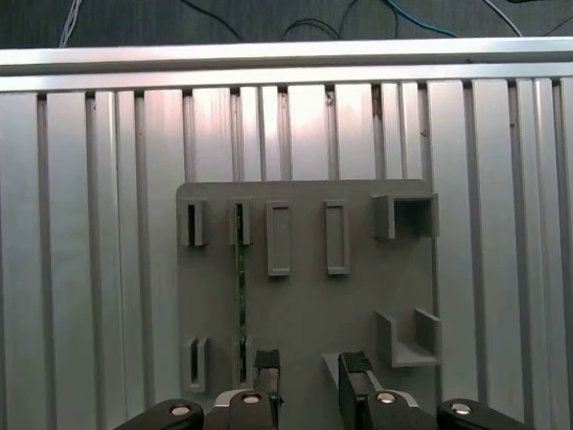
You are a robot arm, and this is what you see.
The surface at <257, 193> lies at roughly 335 mm from the camera.
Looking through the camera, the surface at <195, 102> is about 343 mm away.
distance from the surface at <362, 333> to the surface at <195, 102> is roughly 235 mm
